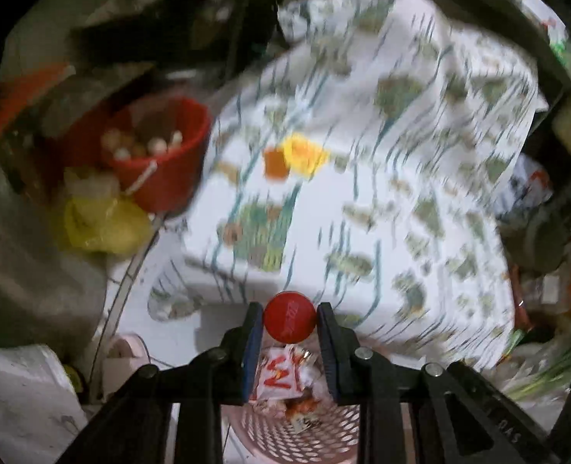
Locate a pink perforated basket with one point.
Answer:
[303,443]

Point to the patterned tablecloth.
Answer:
(388, 204)

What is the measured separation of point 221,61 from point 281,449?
30.69 inches

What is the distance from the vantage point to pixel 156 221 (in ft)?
1.679

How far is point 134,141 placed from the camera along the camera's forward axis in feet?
1.346

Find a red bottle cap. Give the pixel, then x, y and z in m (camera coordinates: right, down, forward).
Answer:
[290,322], at (0.002, 0.048, 0.118)

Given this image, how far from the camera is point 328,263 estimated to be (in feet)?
0.722

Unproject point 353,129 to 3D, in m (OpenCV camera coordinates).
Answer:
(0.100, -0.153, 0.316)

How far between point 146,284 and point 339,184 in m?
0.460

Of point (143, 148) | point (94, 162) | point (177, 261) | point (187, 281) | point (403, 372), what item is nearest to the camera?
point (403, 372)

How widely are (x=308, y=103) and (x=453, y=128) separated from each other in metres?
0.241

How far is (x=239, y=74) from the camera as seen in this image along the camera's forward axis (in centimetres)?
50.4

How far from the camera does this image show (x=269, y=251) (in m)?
0.211

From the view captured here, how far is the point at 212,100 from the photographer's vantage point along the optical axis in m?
0.430

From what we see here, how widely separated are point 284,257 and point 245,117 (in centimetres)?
18.1

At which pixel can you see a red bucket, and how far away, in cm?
[166,158], 34.8 cm

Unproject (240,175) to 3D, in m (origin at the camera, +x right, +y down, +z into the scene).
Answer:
(-0.048, -0.061, 0.245)

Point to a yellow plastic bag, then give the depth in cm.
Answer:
[103, 227], 30.3 cm

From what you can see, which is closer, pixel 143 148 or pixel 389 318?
pixel 389 318

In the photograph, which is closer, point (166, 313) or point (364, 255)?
point (364, 255)

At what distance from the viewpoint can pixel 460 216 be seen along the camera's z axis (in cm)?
34.6

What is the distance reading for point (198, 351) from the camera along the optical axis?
423 mm
